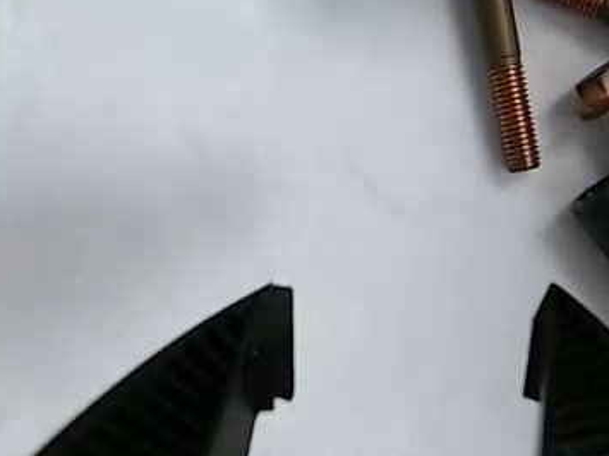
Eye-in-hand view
[INFO] depth reading for the spot at (43, 398): 217 mm
[INFO] the spot at (96, 379) camera range: 216 mm
[INFO] distance between the spot at (205, 184) and the spot at (306, 222): 30 mm
[INFO] the spot at (306, 222) camera distance: 212 mm
[INFO] camera-to-spot at (205, 184) distance: 215 mm
[INFO] sensor-to-spot at (476, 357) distance: 208 mm
[INFO] depth to the spot at (522, 33): 209 mm
[INFO] sensor-to-spot at (213, 192) distance: 215 mm
